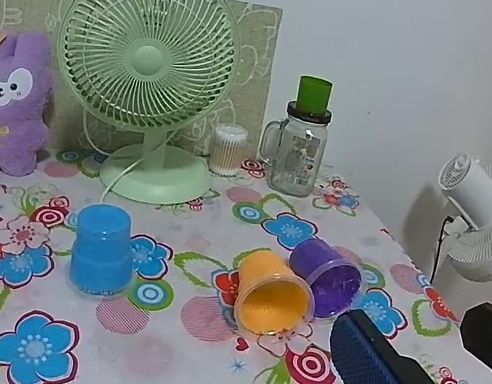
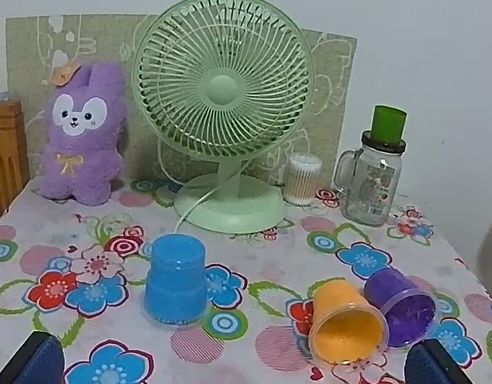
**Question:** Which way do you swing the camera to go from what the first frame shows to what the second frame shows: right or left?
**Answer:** left

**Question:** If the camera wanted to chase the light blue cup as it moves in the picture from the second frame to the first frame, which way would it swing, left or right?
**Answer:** left

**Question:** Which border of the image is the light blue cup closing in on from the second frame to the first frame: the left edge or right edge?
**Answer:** left edge

